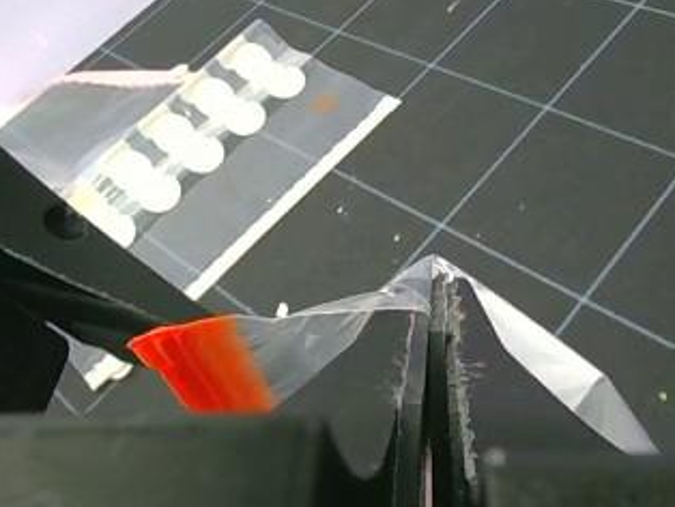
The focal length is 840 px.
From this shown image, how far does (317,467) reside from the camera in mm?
40

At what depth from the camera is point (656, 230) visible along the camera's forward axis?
0.44 m

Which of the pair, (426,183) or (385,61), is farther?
(385,61)

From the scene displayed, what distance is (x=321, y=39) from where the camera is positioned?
0.66 meters

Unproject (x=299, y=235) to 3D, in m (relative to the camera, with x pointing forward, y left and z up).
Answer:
(0.541, 0.022, 0.012)

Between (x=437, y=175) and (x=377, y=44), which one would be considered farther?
(x=377, y=44)

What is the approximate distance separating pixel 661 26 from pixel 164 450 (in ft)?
1.85

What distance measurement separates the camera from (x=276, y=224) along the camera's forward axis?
1.820 feet

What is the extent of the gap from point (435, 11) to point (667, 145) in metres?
0.23

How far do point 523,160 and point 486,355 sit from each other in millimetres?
420

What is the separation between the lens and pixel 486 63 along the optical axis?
0.57 metres

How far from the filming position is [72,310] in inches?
7.45

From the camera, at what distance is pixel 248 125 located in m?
0.62

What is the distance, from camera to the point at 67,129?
0.71 m

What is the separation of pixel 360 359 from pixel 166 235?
499 millimetres

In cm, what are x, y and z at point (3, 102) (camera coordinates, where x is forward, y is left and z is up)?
(79.8, 30.1, 13.9)

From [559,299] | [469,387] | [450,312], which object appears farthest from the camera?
[559,299]

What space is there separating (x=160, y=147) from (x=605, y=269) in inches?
13.60

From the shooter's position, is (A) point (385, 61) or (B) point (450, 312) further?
(A) point (385, 61)

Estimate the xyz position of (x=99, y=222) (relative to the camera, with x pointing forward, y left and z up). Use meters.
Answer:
(0.615, 0.164, 0.023)

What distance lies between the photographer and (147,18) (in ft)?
2.56

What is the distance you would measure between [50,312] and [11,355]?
1.2 centimetres

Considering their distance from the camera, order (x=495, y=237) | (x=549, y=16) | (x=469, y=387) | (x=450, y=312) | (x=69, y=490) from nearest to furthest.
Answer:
(x=69, y=490) → (x=469, y=387) → (x=450, y=312) → (x=495, y=237) → (x=549, y=16)
